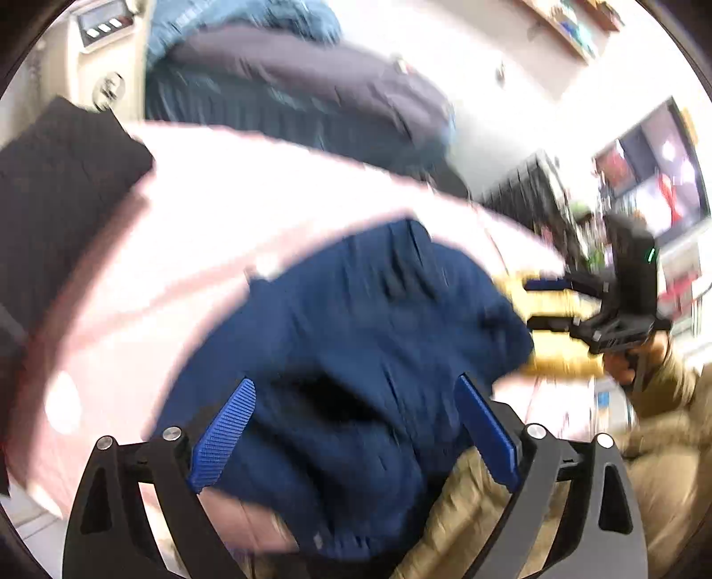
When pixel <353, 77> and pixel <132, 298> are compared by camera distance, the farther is pixel <353, 77>.
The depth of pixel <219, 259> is 0.318 meters.
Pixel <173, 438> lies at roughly 0.063 meters from the camera.
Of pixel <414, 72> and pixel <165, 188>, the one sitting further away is pixel <414, 72>.
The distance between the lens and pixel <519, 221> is 1.075 meters.
